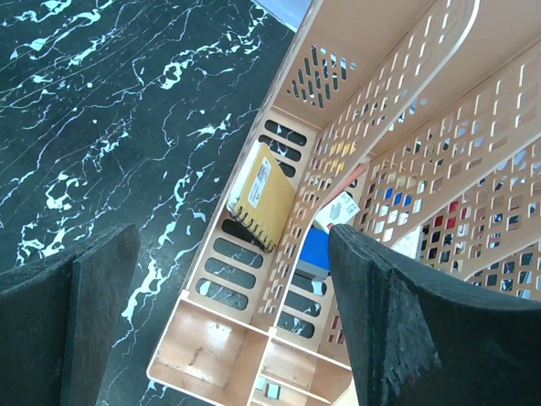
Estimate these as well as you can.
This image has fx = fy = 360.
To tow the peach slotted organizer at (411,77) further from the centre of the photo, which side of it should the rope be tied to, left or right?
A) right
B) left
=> A
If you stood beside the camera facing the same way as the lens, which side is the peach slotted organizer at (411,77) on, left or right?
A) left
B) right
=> B
